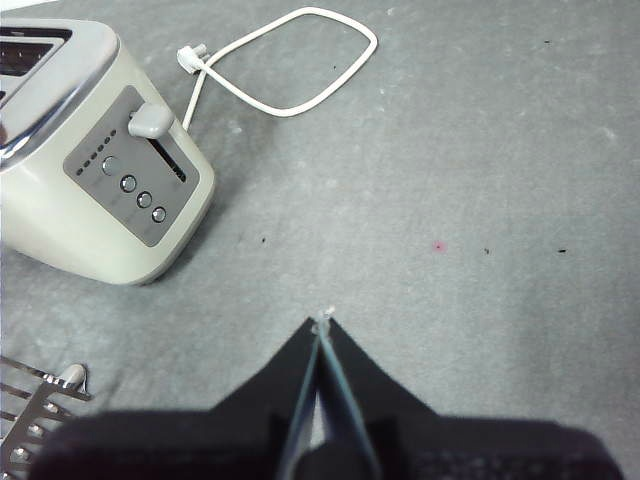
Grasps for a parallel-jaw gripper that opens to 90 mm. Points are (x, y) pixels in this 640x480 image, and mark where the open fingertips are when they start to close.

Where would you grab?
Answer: [[220, 97], [237, 82]]

